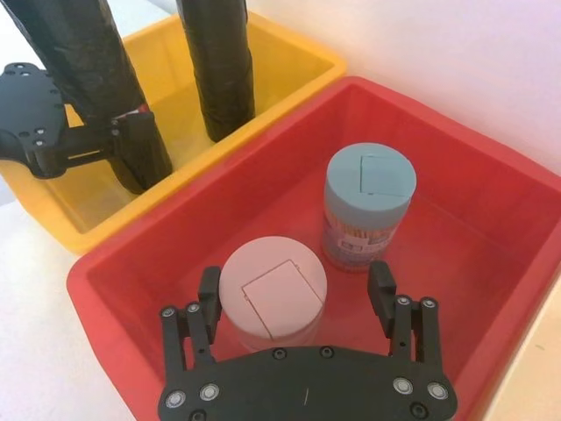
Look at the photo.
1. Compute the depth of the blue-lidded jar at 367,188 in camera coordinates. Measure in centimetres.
17.9 centimetres.
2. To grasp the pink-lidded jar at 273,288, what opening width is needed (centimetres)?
5.0 centimetres.
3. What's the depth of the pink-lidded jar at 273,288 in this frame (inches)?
5.9 inches.
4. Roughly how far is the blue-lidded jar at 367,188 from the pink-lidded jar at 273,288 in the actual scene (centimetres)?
7.2 centimetres.
